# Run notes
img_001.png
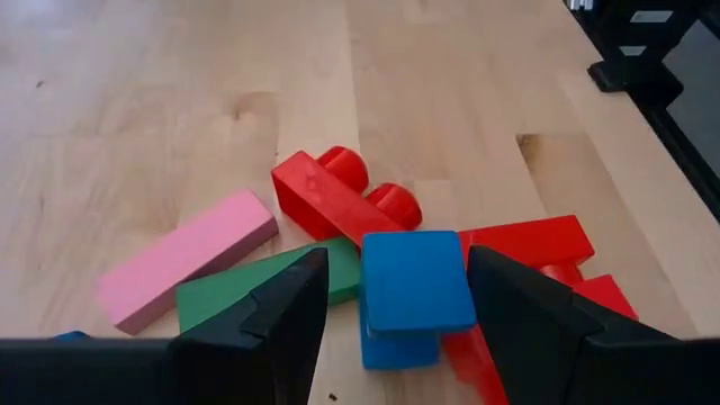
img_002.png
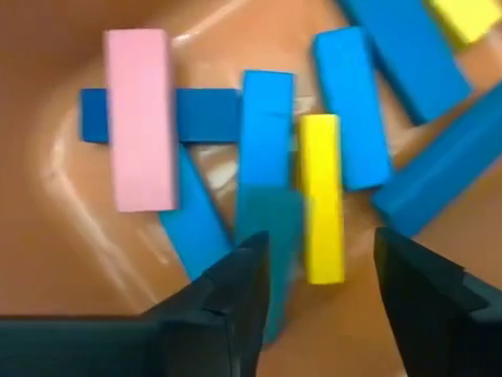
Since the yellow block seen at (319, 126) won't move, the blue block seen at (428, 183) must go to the left in the image to meet it.
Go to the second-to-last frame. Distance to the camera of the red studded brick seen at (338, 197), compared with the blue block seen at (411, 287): farther.
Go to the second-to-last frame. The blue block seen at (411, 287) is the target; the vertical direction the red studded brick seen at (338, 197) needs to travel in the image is down.
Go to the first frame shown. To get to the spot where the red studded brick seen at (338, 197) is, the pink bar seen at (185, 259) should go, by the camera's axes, 65mm right, 26mm up and 1mm back.
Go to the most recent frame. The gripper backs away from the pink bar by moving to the right.
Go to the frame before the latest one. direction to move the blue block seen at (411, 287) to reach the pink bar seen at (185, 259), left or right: left
